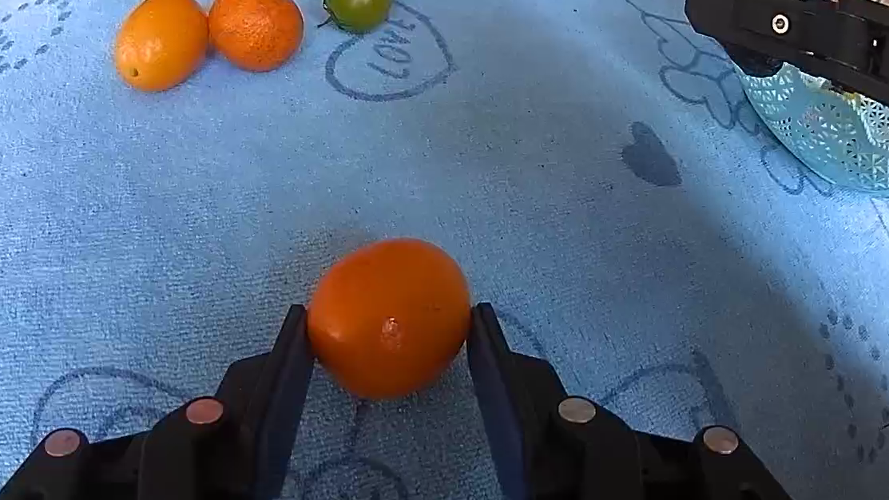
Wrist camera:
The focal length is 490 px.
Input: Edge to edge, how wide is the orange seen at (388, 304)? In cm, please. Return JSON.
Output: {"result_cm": 3.8}
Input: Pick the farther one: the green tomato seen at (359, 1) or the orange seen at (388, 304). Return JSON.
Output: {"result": "green tomato"}
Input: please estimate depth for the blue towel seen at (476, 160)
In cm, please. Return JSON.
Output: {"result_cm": 18.1}
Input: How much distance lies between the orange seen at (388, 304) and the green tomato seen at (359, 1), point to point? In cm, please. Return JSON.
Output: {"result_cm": 15.1}
